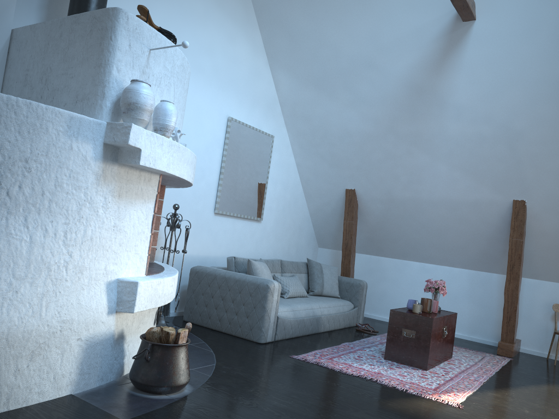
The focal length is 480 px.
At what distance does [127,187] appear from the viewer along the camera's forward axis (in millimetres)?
3090

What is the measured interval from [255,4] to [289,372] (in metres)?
4.51

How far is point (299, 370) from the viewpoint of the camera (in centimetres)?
392

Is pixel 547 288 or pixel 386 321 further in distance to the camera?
pixel 386 321

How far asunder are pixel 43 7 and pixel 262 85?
301 cm

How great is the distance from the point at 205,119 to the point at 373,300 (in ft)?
12.5

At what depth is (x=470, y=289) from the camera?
6674mm

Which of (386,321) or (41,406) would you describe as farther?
(386,321)

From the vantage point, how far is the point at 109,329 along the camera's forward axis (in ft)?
9.89

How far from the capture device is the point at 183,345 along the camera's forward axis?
3.04m

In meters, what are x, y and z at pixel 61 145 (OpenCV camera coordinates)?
(-1.22, -0.36, 2.70)

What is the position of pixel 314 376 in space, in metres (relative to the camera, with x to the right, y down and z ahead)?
(0.27, 1.31, 3.80)

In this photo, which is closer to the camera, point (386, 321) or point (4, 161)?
point (4, 161)

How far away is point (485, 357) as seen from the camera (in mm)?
5504

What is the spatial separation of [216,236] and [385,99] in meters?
2.65

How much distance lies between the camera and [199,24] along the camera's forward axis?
5392 millimetres

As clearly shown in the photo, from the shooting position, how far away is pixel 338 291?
256 inches

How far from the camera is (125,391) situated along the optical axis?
2.93 metres

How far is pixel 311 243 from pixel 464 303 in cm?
246

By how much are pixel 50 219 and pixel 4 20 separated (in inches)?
71.8

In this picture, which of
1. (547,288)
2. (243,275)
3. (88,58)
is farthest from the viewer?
(547,288)

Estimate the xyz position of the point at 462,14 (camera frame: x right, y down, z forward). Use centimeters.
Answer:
(182, -194, 482)

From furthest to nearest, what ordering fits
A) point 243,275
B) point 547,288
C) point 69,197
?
1. point 547,288
2. point 243,275
3. point 69,197
